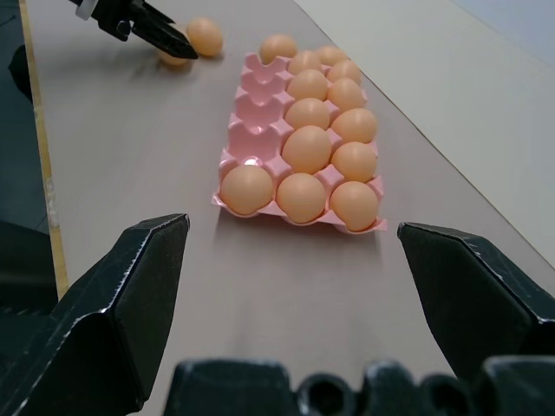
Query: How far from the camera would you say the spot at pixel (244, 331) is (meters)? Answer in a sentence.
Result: The spot at pixel (244, 331) sits 0.215 m from the camera.
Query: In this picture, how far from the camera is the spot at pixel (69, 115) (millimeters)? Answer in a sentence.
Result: In camera coordinates, the spot at pixel (69, 115) has a depth of 322 mm.
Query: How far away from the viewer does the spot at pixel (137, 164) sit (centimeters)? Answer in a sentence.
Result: From where the picture was taken, the spot at pixel (137, 164) is about 29.5 cm away.
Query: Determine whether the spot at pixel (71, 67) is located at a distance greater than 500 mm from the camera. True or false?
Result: false
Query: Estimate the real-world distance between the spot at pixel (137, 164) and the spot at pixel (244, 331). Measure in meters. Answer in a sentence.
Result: From the spot at pixel (137, 164) to the spot at pixel (244, 331) it is 0.171 m.
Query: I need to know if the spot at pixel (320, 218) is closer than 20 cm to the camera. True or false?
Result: false
